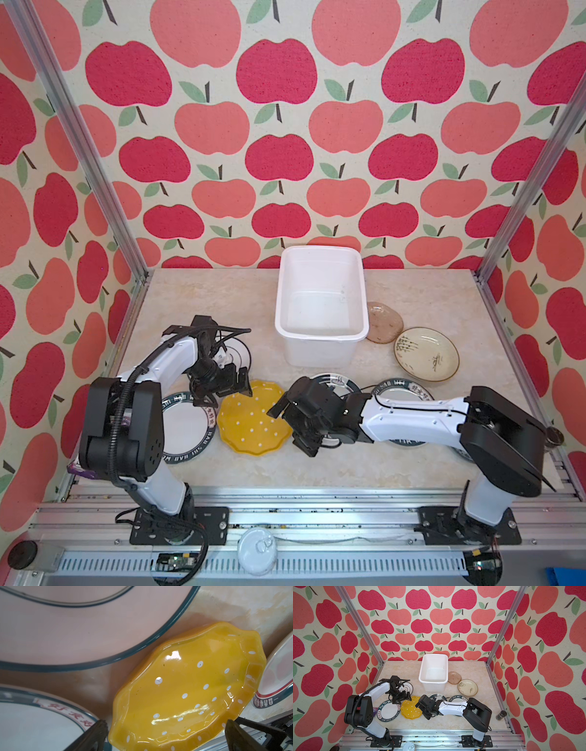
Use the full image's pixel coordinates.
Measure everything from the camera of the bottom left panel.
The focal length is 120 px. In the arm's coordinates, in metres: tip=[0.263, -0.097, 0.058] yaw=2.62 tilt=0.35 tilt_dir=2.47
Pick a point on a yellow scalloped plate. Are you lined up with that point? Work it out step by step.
Yellow scalloped plate: at (188, 690)
Where the gripper would land: (151, 689)
Gap right in the image ≈ 0.045 m
Gap up in the image ≈ -0.017 m
Image right, in the arm's axes = (cos(yaw), sin(yaw)) = (cos(2.62), sin(2.62)) = (-0.867, 0.498)
Image up, in the arm's axes = (-sin(yaw), cos(yaw)) = (-0.498, -0.867)
Move = gap right × image right + gap up × image up = 0.045 × (-0.867, 0.498) + (-0.017) × (-0.498, -0.867) = (-0.031, 0.037) m
New position = tip + move = (0.263, -0.097) + (-0.031, 0.037) = (0.232, -0.060) m
Length of the move = √((-0.031)² + 0.037²) = 0.048 m
Lined up (within 0.02 m)? 0.048 ≥ 0.02, so no
